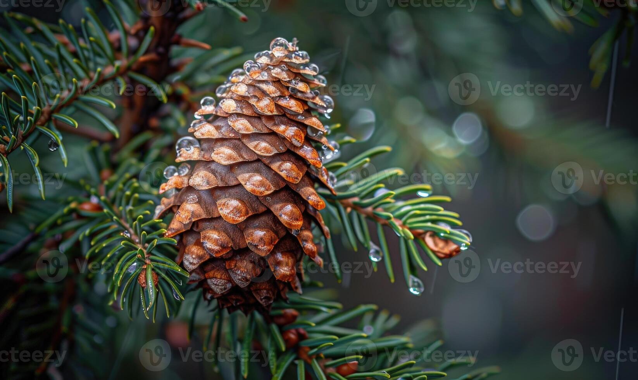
> Does the pine cone @ (252, 182) measure wider than 8.4 cm across?
A. Yes B. No
B
> Measure the pine cone @ (252, 182) for me, longest side.
A. 4.4 cm B. 6.8 cm
B
